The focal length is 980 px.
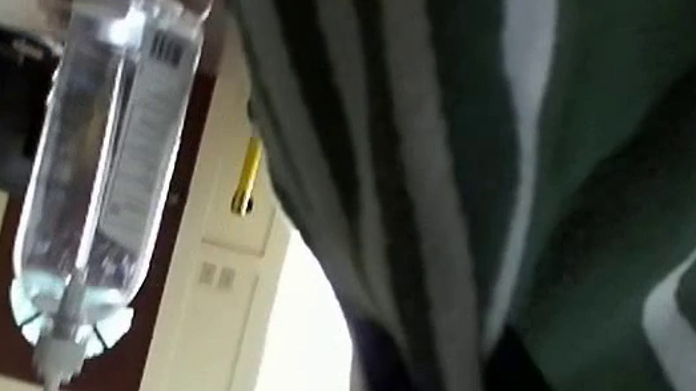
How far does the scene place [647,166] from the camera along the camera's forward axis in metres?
0.157

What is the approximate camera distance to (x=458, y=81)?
4.79 inches

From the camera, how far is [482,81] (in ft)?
0.401

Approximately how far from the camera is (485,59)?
121mm

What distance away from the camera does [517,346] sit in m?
0.148
